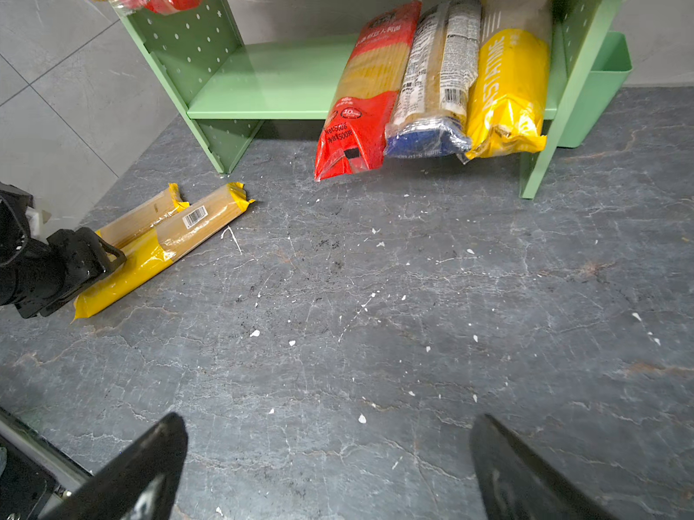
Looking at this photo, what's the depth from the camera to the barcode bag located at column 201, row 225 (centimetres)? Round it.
44
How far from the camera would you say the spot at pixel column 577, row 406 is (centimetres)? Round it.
28
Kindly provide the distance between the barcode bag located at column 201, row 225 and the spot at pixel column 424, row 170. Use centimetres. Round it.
35
